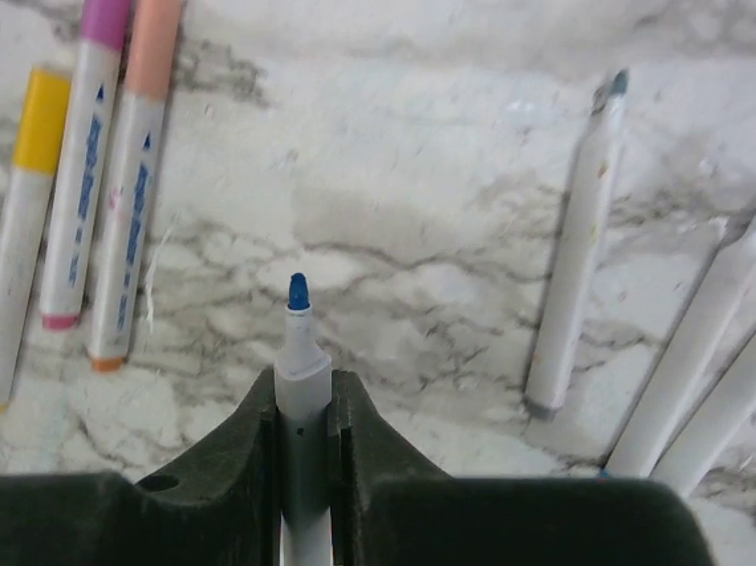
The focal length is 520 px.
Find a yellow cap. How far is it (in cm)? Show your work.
Pixel: (47, 98)
Endpoints: (33, 169), (54, 72)
Span in pixels = √((54 − 33)² + (169 − 72)²) = 99 px
Actual span ≈ 3.0 cm
Distance = focal length × actual span ÷ span in pixels = 520 × 3.0 ÷ 99 = 15.8 cm
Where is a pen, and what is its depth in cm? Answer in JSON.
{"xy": [85, 96], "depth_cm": 15.7}
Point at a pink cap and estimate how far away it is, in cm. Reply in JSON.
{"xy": [97, 23], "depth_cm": 15.1}
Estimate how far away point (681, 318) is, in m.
0.177
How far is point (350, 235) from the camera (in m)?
0.174
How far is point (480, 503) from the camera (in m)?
0.033
